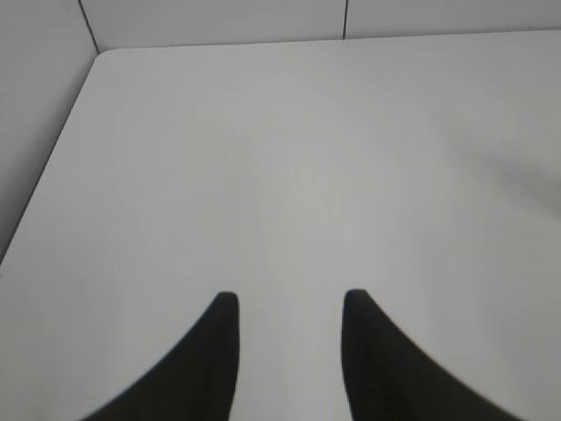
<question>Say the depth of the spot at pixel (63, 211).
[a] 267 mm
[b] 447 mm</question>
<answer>b</answer>
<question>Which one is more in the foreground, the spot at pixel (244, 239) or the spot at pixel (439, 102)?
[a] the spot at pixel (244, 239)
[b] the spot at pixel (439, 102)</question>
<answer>a</answer>
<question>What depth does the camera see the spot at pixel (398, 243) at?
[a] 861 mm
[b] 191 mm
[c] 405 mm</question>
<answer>c</answer>
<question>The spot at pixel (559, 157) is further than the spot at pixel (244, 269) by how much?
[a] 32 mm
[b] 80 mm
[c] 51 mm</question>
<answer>b</answer>
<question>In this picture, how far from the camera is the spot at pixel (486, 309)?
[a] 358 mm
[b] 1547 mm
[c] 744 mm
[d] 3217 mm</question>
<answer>a</answer>
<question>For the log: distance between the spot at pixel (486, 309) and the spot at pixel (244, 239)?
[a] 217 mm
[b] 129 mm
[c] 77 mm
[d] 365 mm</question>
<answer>a</answer>
